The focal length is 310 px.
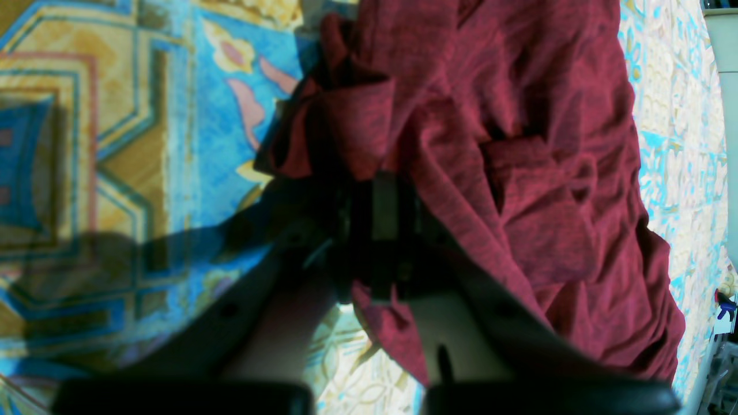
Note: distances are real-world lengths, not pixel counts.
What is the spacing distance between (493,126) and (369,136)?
8.2cm

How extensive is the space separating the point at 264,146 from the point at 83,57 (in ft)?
0.159

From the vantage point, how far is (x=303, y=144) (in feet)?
0.334

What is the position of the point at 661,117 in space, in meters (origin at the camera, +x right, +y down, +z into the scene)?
(0.246, -0.080, 0.266)

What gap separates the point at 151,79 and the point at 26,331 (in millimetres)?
73

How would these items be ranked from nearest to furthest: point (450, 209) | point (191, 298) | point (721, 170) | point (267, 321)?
point (267, 321), point (191, 298), point (450, 209), point (721, 170)

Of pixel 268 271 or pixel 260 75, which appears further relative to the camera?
pixel 260 75

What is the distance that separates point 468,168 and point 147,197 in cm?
11.7

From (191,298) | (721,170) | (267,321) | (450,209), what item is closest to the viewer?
(267,321)

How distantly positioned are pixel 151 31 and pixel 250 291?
0.255 feet

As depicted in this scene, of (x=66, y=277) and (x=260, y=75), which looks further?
(x=260, y=75)

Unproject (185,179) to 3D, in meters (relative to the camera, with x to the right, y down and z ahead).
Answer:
(-0.057, -0.009, 0.094)

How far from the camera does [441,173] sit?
12.8cm

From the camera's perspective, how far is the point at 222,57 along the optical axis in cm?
9.6

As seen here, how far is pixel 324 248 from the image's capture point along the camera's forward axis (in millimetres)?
86

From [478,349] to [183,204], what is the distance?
3.54 inches

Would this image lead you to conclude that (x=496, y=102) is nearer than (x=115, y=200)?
No

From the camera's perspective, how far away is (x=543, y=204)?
16.5cm

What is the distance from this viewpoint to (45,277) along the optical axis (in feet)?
0.259

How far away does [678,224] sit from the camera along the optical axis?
0.331m

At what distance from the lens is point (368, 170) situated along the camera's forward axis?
4.22 inches

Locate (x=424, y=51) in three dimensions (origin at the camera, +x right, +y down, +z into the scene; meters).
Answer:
(0.018, -0.059, 0.116)

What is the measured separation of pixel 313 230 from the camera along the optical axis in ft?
0.291
